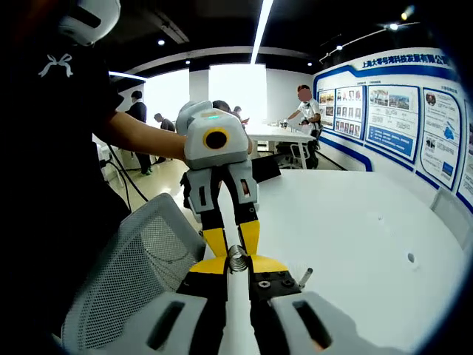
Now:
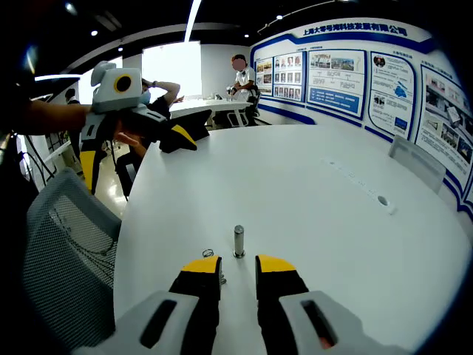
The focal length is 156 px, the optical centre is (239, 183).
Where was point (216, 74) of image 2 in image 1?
[281, 100]
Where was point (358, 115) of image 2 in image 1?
[411, 158]
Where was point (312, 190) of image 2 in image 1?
[358, 243]
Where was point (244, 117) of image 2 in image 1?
[306, 149]
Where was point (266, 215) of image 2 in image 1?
[321, 260]
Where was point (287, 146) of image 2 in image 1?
[346, 197]
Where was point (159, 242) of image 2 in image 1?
hidden
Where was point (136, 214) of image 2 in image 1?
hidden
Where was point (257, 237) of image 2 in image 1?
[313, 275]
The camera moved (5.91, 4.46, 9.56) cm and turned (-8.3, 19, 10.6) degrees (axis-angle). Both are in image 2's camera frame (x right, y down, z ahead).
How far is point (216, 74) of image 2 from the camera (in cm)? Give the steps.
In image 1: (281, 100)
Lens distortion: too large to triangulate
Estimated depth ≈ 361.0 cm
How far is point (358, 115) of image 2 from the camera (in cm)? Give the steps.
In image 1: (411, 158)
Lens distortion: too large to triangulate
Estimated depth ≈ 151.9 cm
